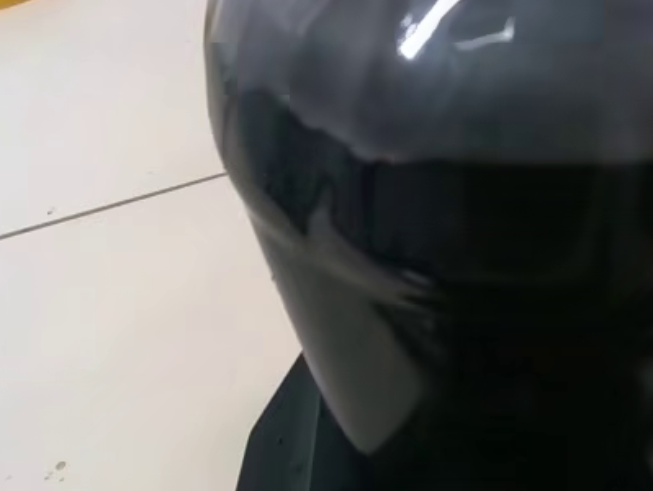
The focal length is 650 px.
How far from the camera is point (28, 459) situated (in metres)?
0.170

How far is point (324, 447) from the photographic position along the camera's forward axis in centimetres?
6.7

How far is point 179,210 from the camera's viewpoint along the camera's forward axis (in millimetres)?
235

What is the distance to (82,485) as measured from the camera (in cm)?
16.1

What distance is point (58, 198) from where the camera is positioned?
0.828ft
